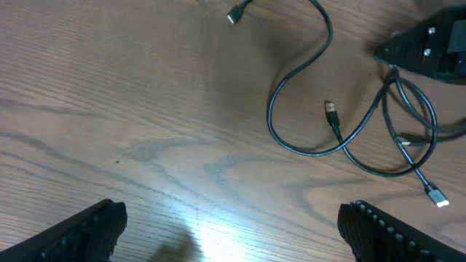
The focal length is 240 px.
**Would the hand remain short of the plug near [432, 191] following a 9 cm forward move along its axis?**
Yes

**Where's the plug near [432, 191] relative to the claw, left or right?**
I'd say right.

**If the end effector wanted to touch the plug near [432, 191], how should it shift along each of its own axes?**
Shift 26.8 cm right, 14.0 cm down and 17.7 cm forward.

